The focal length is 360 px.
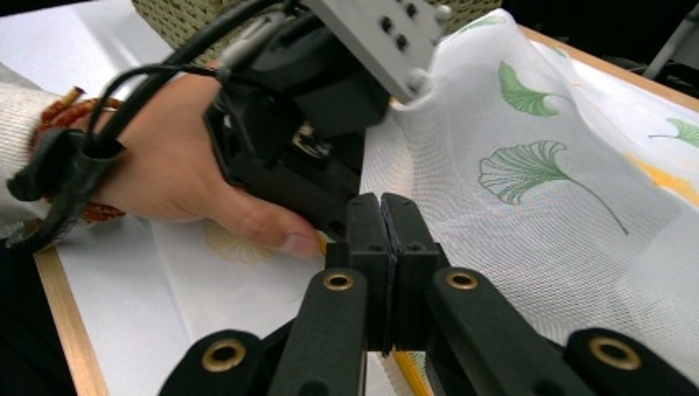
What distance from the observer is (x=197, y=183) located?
0.16 metres

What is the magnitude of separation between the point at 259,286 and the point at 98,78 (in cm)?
27.5

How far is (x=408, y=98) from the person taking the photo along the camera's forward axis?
0.12 metres

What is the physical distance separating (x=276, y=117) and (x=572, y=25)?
2101mm

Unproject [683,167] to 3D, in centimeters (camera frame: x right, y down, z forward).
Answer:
(27.5, -2.5, 29.2)

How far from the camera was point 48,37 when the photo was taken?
0.37 meters

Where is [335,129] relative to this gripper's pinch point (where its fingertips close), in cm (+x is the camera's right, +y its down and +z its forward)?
(-1.4, -3.4, 3.3)

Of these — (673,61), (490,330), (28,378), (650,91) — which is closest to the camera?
(490,330)

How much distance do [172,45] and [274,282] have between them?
0.30m

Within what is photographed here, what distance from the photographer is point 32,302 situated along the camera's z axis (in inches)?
11.17

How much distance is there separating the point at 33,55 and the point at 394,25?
408mm

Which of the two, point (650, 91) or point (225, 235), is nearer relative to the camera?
point (225, 235)

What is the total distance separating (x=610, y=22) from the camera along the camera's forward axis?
1.63 meters

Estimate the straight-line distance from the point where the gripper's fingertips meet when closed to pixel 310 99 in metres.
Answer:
0.05

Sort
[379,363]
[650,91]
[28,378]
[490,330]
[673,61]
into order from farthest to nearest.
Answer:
[673,61] → [650,91] → [28,378] → [379,363] → [490,330]

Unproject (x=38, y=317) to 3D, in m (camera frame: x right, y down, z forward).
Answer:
(-0.242, 0.094, 0.278)

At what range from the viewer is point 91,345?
0.18 m

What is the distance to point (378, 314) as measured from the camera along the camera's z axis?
81mm

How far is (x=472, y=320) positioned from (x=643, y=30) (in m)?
2.13

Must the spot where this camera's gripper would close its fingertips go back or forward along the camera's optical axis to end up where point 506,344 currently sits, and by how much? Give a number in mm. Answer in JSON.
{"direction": "back", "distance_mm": 58}

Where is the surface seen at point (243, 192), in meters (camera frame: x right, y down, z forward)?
(-0.046, -0.002, 0.157)

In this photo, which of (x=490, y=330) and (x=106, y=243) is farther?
(x=106, y=243)

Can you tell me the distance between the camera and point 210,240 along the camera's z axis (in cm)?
22.2

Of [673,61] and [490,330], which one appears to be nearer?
[490,330]

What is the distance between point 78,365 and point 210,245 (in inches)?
3.38

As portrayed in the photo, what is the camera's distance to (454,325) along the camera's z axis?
62 mm

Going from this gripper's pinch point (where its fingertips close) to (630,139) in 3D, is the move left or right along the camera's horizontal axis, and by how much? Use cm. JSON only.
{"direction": "right", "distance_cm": 23.8}
